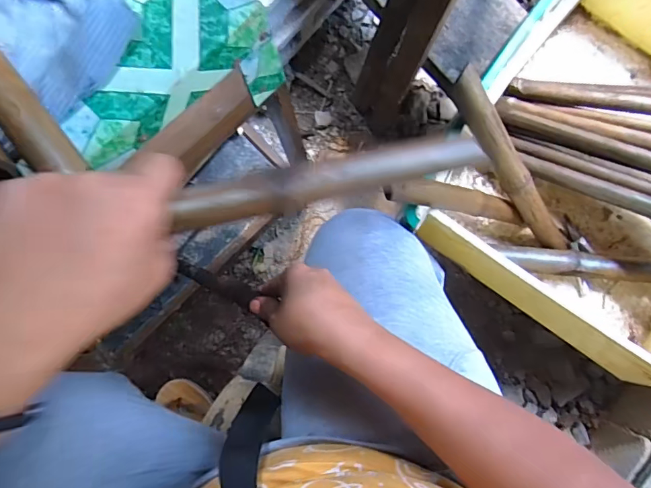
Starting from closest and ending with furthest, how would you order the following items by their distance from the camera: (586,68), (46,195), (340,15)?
1. (46,195)
2. (586,68)
3. (340,15)

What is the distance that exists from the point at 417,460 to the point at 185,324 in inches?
26.73

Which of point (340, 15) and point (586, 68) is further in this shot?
point (340, 15)

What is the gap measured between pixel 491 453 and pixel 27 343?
0.885 feet

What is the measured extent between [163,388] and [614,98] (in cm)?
90.5

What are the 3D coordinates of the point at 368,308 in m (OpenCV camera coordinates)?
(0.042, 0.062, 0.435)

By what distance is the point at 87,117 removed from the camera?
1.266 ft

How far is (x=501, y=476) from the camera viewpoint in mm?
286

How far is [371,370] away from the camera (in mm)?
328

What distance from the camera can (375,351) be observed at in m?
0.330

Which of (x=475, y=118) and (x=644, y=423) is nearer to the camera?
(x=475, y=118)

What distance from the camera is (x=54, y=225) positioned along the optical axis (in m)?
0.240

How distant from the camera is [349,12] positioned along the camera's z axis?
1.007m

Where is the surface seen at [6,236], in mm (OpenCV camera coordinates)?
(-152, -4, 234)

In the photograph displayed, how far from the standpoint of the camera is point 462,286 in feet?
2.998

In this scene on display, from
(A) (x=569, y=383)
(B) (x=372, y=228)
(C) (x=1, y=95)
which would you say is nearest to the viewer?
(C) (x=1, y=95)

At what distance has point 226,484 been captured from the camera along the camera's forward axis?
0.355 metres

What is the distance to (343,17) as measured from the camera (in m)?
1.007

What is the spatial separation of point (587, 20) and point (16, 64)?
0.807 m

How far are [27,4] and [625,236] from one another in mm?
775

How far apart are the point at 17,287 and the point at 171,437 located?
12.96 inches

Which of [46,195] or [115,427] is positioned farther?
[115,427]

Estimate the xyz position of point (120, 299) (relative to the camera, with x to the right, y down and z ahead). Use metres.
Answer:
(-0.106, 0.029, 0.249)
